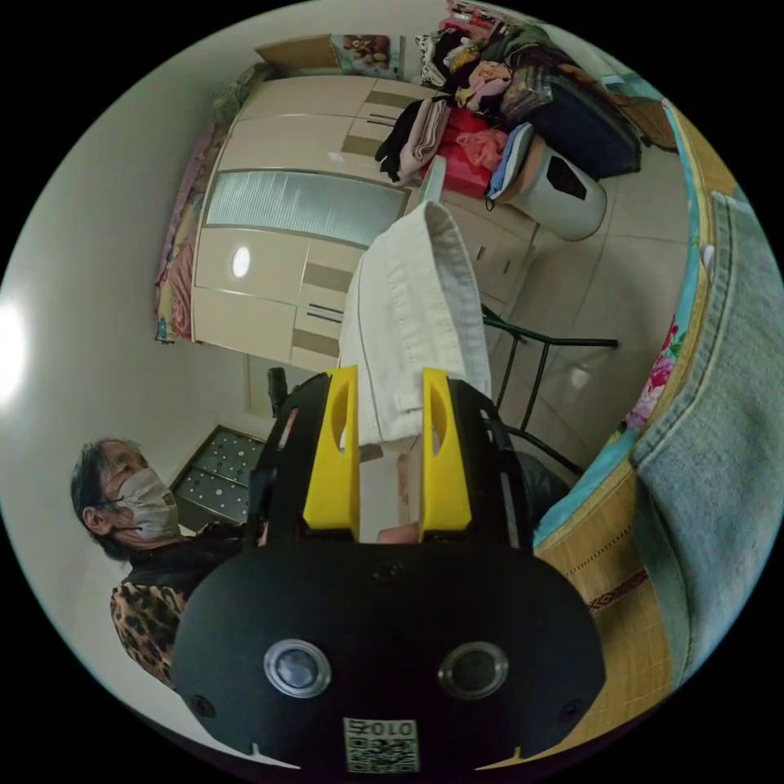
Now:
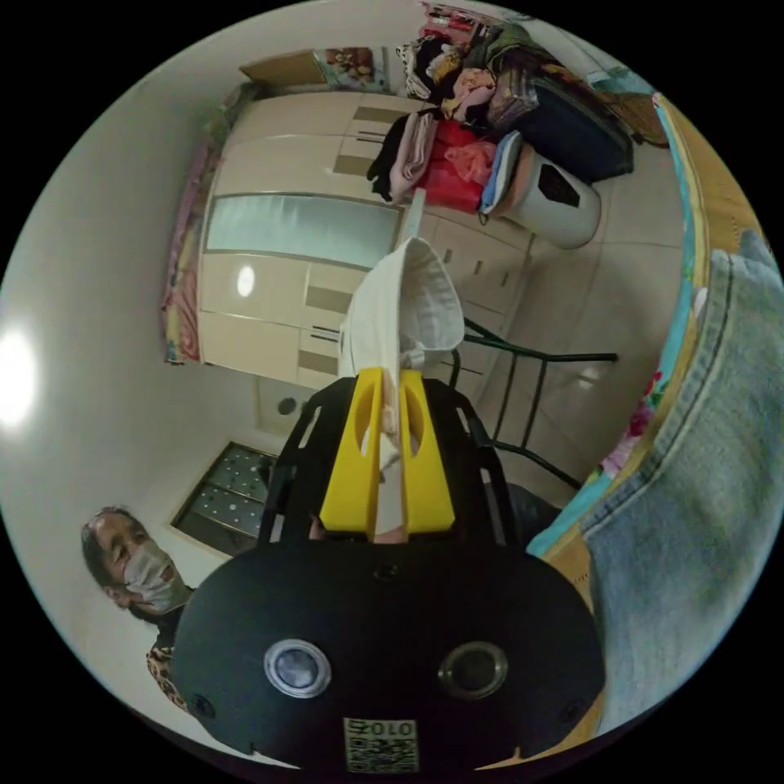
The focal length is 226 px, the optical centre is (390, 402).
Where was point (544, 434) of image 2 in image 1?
[543, 418]
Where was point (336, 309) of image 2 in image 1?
[334, 287]
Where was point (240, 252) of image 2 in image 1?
[240, 227]
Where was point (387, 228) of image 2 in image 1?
[392, 209]
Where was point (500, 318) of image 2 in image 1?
[500, 305]
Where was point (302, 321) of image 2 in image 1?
[299, 298]
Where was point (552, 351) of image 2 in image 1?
[555, 335]
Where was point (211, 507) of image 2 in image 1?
[197, 492]
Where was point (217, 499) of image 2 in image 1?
[203, 483]
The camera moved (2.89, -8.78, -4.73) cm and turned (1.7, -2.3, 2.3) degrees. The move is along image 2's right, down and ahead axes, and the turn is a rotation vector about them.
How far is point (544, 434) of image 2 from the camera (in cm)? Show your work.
In image 1: (543, 418)
Lens distortion: too large to triangulate
Estimated depth ~ 120.4 cm
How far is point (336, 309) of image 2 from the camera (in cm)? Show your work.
In image 1: (334, 287)
Lens distortion: too large to triangulate
Estimated depth ~ 176.9 cm
